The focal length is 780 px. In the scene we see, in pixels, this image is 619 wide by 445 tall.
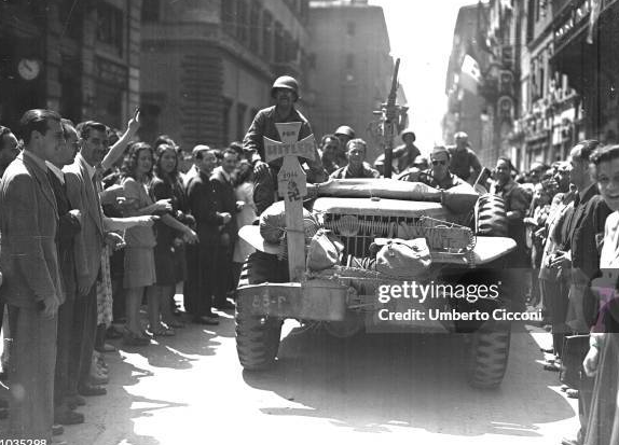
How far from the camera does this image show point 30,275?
14.1 ft

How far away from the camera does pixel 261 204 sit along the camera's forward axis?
7955 millimetres

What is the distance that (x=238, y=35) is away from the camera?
29.6 metres

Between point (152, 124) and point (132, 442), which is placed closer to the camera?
point (132, 442)

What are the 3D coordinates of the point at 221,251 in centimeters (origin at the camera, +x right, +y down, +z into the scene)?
(-105, 35, 935)

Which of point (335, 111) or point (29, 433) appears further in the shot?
point (335, 111)

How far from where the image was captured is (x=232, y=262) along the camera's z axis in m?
10.2

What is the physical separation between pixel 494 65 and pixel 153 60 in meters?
19.7

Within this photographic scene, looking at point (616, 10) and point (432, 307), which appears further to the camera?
point (616, 10)

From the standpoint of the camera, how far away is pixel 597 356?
13.6ft

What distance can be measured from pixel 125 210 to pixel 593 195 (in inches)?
165

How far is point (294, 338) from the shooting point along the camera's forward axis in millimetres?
7992

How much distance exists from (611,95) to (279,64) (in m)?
29.6

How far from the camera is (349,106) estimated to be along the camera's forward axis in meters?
52.8

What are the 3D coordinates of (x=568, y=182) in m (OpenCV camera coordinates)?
(2.86, -0.44, 8.61)

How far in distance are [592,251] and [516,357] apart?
2324mm

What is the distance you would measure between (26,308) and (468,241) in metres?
3.32

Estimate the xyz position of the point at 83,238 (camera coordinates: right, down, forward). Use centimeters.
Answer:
(-155, 11, 533)

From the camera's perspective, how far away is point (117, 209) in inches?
291

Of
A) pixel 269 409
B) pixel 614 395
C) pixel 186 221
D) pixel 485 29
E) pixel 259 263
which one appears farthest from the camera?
pixel 485 29

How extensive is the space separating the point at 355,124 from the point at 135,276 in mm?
45343

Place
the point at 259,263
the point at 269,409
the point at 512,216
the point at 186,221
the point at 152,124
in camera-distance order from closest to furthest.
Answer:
the point at 269,409 < the point at 259,263 < the point at 186,221 < the point at 512,216 < the point at 152,124

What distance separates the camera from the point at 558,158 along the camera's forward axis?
25.1m
